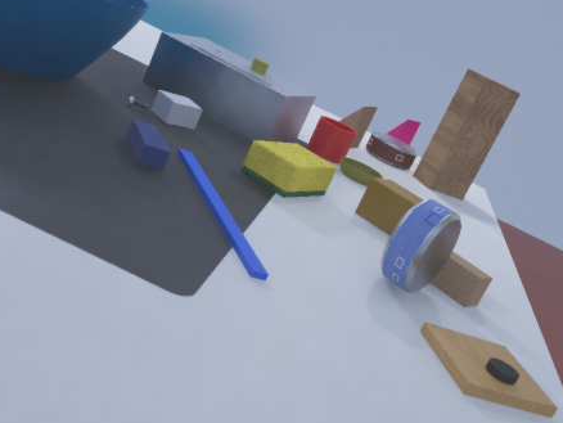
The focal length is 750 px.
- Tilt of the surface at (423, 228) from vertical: 34 degrees
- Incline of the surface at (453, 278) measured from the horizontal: 90 degrees
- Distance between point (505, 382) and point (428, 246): 139 millimeters
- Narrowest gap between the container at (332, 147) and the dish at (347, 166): 15 millimeters
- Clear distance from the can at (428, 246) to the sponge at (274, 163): 148 millimeters
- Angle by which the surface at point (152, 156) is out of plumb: 0 degrees
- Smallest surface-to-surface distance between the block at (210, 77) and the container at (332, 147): 18 millimeters
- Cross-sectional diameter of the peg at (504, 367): 26 millimeters
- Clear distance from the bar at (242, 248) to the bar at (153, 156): 30 millimeters
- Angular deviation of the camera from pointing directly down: 74 degrees
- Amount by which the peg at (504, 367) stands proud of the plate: 7 millimeters
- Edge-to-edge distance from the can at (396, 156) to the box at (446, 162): 16 millimeters
